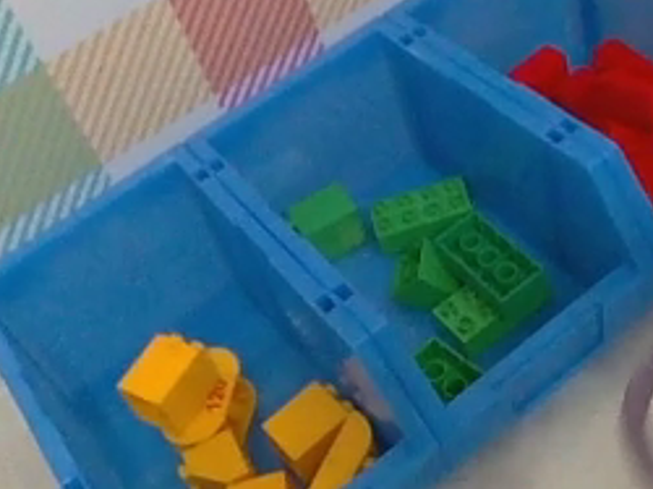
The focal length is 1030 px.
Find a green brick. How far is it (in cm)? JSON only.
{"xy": [476, 252], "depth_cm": 60.0}
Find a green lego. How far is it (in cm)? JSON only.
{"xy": [411, 215], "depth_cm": 65.0}
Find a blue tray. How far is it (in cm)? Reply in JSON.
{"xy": [411, 103], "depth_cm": 67.4}
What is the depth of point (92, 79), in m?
0.647
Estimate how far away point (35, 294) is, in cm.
58.5
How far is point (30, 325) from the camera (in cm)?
59.1
